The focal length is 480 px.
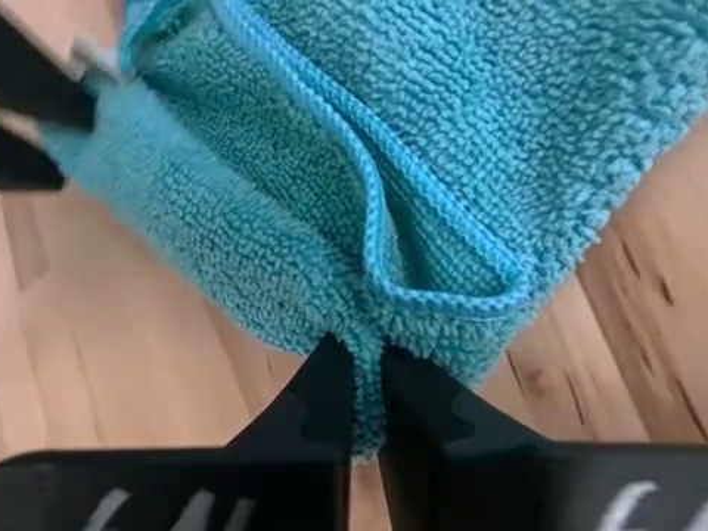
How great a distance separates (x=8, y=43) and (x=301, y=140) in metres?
0.082

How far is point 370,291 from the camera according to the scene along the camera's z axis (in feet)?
0.329

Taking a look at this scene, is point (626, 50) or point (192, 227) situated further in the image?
point (192, 227)

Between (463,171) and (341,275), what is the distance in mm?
34

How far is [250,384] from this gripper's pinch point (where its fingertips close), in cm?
4.6

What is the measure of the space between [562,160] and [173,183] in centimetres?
9.0

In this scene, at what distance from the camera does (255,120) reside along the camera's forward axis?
12.0 centimetres

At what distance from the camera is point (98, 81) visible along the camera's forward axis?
12.8cm

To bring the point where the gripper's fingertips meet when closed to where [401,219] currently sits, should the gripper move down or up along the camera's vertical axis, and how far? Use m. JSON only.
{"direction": "up", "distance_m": 0.029}

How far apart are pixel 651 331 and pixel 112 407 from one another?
173 mm

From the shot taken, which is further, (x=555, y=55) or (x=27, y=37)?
(x=27, y=37)

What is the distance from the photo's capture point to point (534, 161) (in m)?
0.101

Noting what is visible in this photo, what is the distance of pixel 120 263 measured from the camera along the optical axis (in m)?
0.166

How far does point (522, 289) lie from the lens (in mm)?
96

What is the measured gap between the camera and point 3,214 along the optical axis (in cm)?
20.8

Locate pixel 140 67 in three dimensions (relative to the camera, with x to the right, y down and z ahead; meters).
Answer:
(-0.060, -0.056, 0.129)

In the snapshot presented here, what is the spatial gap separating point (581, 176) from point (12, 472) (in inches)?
3.89

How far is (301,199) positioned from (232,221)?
0.057 feet

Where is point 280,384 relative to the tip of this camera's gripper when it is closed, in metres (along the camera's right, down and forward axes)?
(-0.022, 0.014, 0.023)

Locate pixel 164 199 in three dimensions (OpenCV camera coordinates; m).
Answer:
(-0.049, -0.017, 0.120)

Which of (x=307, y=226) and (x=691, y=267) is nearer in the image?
(x=691, y=267)

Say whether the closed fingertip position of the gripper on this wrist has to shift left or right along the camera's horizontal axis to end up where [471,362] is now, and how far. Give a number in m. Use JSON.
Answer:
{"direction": "right", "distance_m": 0.023}

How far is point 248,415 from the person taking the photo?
13.9cm

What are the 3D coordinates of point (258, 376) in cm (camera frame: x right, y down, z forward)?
(-2.8, 3.2, 13.7)

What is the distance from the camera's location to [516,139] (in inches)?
4.05
